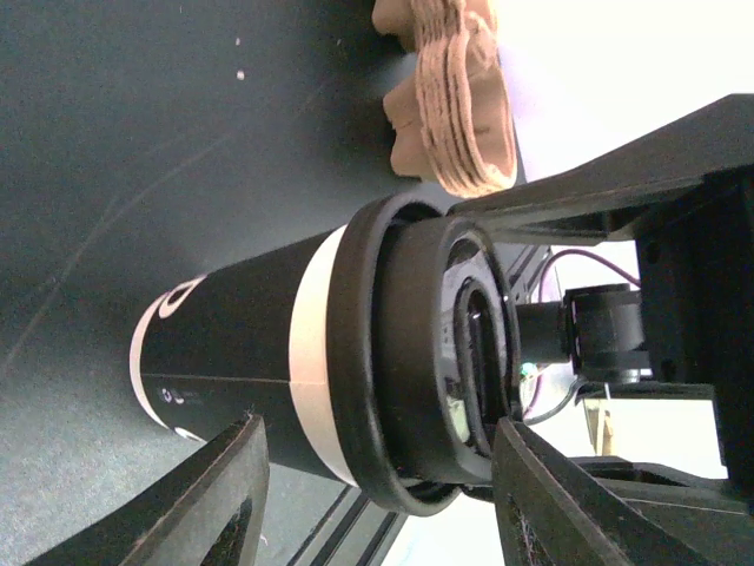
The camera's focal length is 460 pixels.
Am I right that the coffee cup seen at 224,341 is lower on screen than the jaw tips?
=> no
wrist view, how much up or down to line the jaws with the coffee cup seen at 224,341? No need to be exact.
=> 4 mm up
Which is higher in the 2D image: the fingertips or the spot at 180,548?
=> the fingertips
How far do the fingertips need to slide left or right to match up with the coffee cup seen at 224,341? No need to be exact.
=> 43 mm to the left
